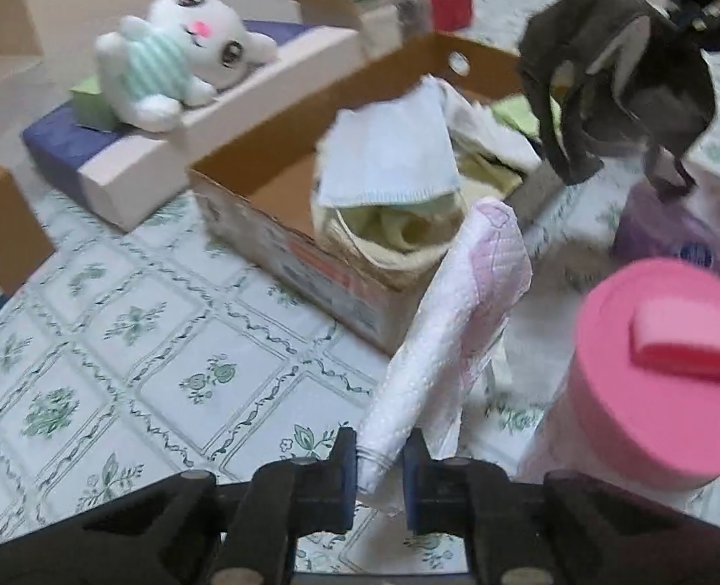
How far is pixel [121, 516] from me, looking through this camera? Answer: 0.074 m, roughly.
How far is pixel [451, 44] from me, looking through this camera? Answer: 0.509 m, roughly.
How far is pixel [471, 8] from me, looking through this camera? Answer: 0.674 m, roughly.
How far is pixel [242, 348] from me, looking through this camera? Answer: 0.328 m, roughly.
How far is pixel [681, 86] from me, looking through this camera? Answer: 0.218 m, roughly.
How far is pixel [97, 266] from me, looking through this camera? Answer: 0.397 m, roughly.
